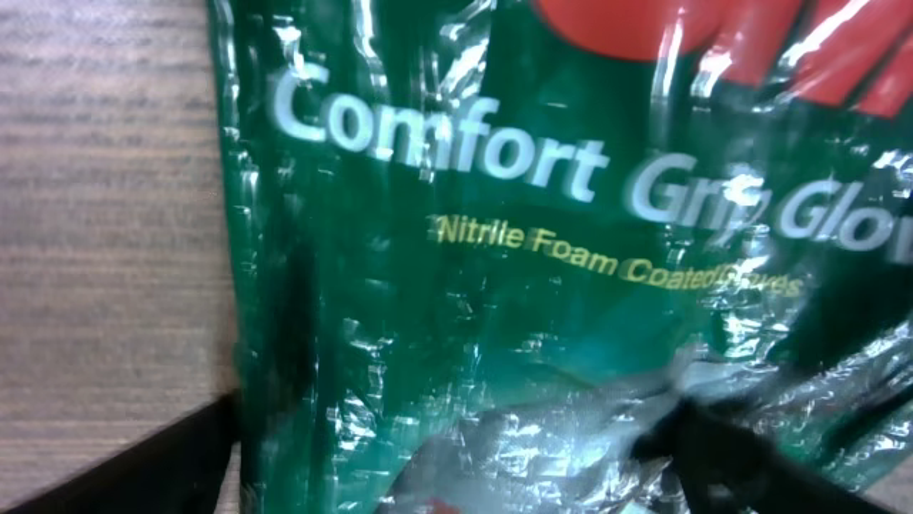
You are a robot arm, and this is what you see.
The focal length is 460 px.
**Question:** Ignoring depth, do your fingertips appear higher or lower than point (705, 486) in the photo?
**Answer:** higher

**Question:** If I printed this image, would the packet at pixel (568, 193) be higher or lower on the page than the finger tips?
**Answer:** higher

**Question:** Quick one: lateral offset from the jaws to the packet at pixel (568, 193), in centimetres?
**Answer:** 1.8 centimetres to the right

